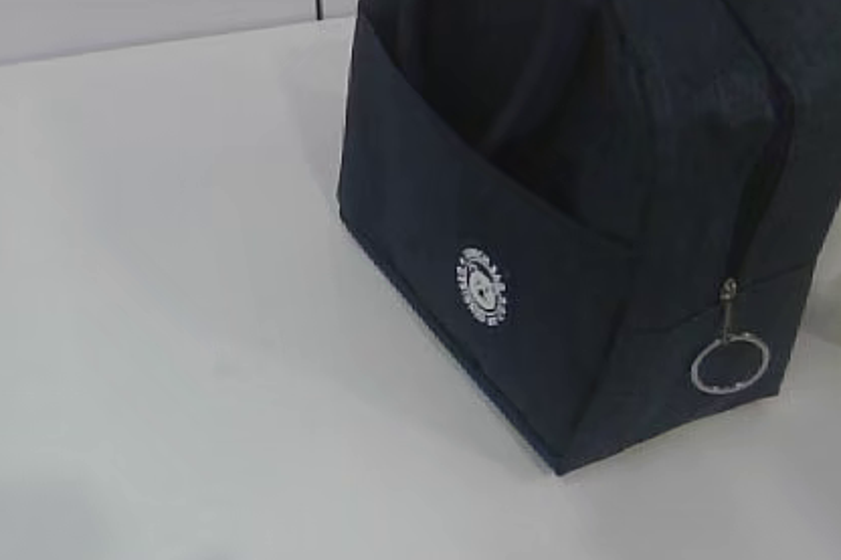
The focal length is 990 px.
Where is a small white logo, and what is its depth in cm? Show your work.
Location: (484, 284)
Endpoints: (469, 247), (495, 325)
Size in the image = √((495 − 469)² + (325 − 247)²) = 82 px
Real size ≈ 3.6 cm
Depth = focal length × real size ÷ size in the image = 990 × 3.6 ÷ 82 = 43.5 cm
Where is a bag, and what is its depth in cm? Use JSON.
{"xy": [599, 160], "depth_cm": 35.3}
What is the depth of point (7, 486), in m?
0.452
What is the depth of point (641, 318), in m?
0.379
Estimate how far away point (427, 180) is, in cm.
43.9
